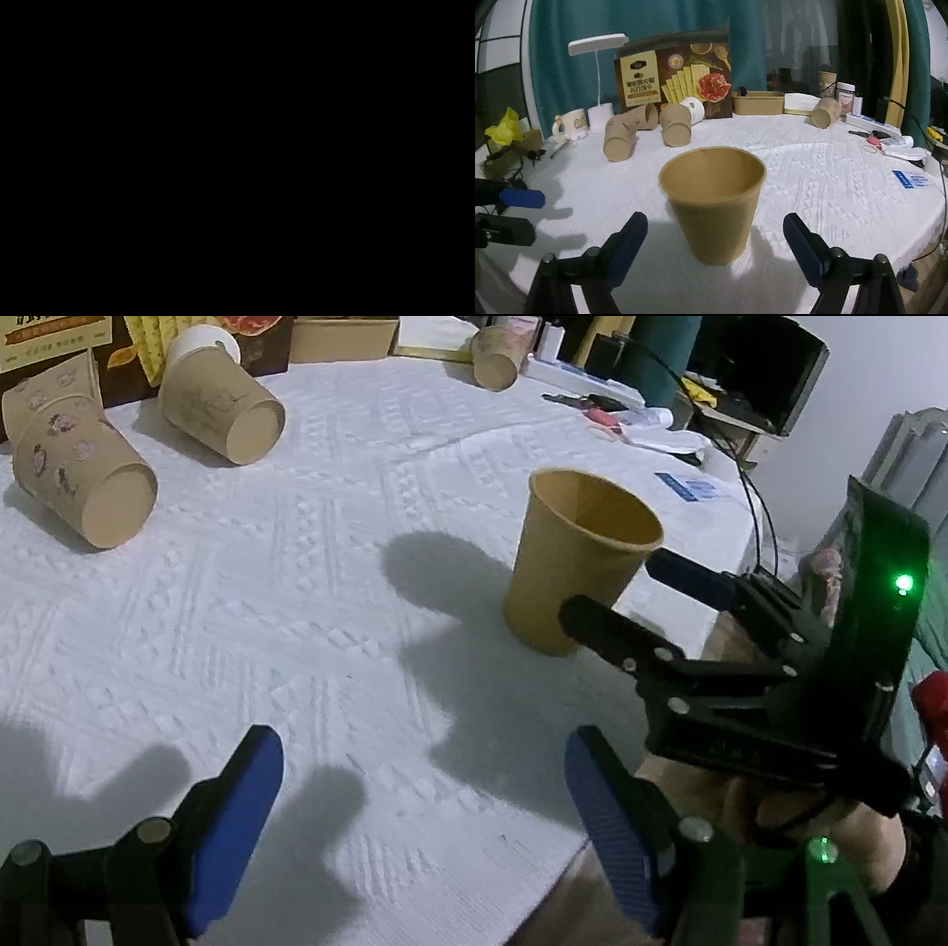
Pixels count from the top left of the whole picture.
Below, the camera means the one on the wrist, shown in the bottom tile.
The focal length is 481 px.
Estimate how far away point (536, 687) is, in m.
0.231
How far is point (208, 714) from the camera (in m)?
0.180
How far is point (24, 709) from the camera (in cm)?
15.1
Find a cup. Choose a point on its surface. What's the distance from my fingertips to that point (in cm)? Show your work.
Where the fingertips would meet: pixel (420, 731), depth ≈ 13.1 cm
Cup: pixel (580, 557), depth ≈ 19.9 cm
Ahead = object depth − fingertip depth = 19.9 − 13.1 = 6.8 cm
Right of the fingertips ≈ 6.9 cm
Down from the fingertips ≈ -5.6 cm
Straight-line distance = √(ahead² + right² + down²) = √(6.8² + 6.9² + (-5.6)²) = 11.2 cm
